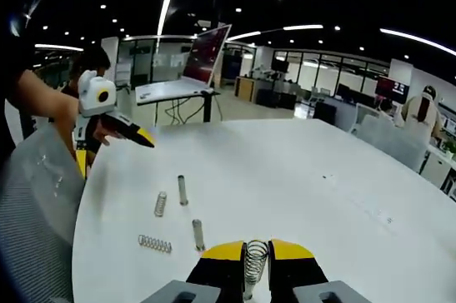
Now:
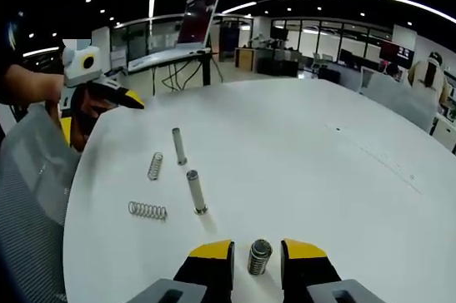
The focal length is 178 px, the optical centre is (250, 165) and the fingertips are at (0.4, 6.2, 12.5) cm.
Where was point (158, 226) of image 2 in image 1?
[164, 257]
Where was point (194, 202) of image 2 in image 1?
[195, 240]
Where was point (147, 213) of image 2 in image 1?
[155, 246]
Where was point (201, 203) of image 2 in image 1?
[200, 242]
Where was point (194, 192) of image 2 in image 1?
[196, 234]
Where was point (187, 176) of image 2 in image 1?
[193, 224]
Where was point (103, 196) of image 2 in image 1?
[112, 224]
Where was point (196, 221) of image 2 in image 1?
[196, 256]
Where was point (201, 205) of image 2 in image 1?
[200, 243]
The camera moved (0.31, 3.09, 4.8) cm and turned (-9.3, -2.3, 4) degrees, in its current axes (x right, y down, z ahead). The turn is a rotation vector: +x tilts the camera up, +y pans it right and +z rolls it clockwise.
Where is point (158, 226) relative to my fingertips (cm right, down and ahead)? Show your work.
Match in image 1: (164, 257)
Lens distortion: too large to triangulate
Depth ≈ 17.7 cm
Right of the camera ≈ -10.6 cm
Down from the camera ≈ 7.0 cm
Offset = (right, down, depth) − fingertips = (-10.6, 7.0, 17.7) − (0.4, 6.2, 12.5) = (-11.0, 0.8, 5.2) cm
Between the fingers? no
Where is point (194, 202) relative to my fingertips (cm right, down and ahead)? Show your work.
Match in image 1: (195, 240)
Lens distortion: too large to triangulate
Depth ≈ 18.9 cm
Right of the camera ≈ -6.3 cm
Down from the camera ≈ 4.1 cm
Offset = (right, down, depth) − fingertips = (-6.3, 4.1, 18.9) − (0.4, 6.2, 12.5) = (-6.7, -2.1, 6.4) cm
Between the fingers? no
